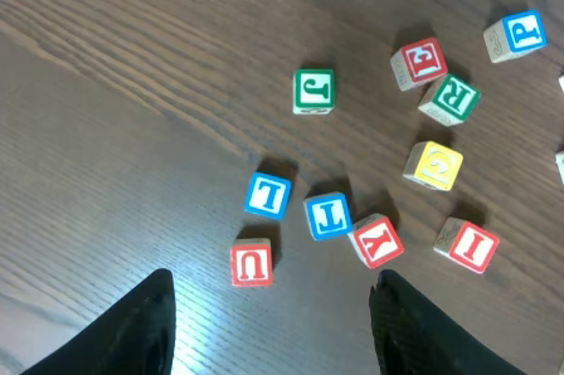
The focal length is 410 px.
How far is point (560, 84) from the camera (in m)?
0.345
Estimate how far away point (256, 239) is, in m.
0.327
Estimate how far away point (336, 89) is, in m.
0.346
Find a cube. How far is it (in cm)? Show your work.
Location: (433, 162)
Endpoints: (425, 185), (441, 145)
Apparent span = √((441 − 425)² + (185 − 145)²) = 43 px
True span ≈ 3.3 cm
Distance from the camera = focal length × true span / apparent span = 410 × 3.3 / 43 = 31.5 cm
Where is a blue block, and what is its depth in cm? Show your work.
Location: (271, 188)
Endpoints: (248, 191), (287, 201)
Apparent span = √((287 − 248)² + (201 − 191)²) = 40 px
True span ≈ 3.0 cm
Distance from the camera = focal length × true span / apparent span = 410 × 3.0 / 40 = 30.8 cm
